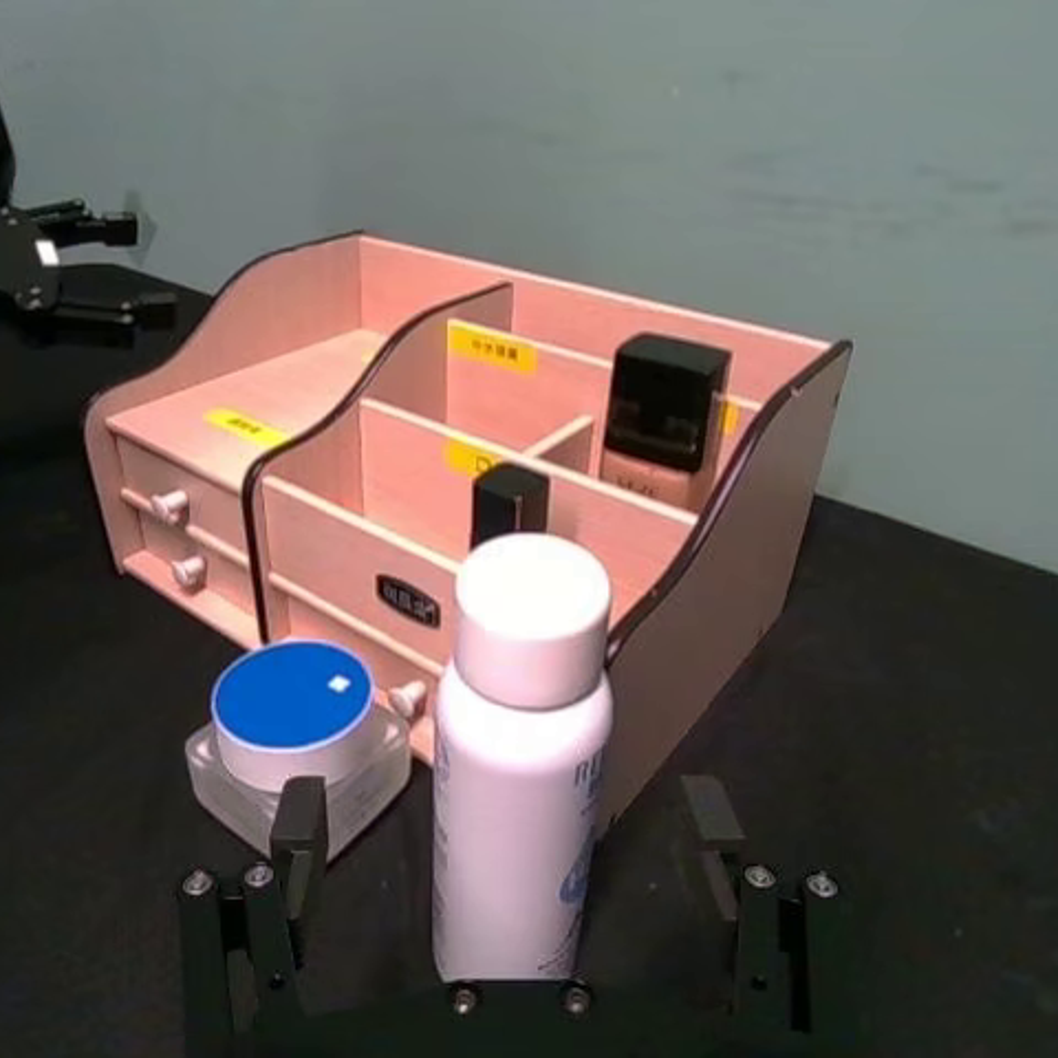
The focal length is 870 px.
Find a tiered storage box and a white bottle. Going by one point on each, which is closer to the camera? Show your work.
Tiered storage box: at (234, 373), depth ≈ 45.1 cm
White bottle: at (519, 772), depth ≈ 19.7 cm
Compare the depths: 19.7 < 45.1
Closer to the camera: white bottle
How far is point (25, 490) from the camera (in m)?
0.508
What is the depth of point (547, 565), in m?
0.198
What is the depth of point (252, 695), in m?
0.288
